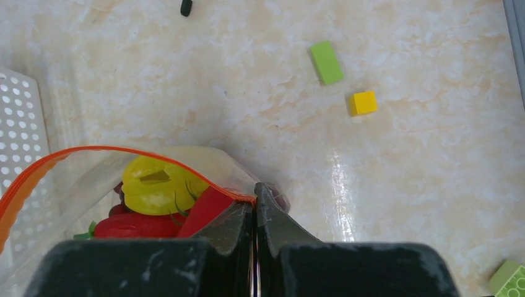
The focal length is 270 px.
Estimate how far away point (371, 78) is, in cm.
35.1
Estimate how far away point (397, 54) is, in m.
0.350
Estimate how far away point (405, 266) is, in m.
0.032
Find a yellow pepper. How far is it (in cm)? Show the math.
Position in the image: (163, 189)
Edges: (155, 215), (170, 163)
Size in pixels = sqrt((170 - 155)^2 + (215 - 163)^2) = 54 px
True size ≈ 4.6 cm
Depth = focal length * true size / size in pixels = 270 * 4.6 / 54 = 23.0 cm
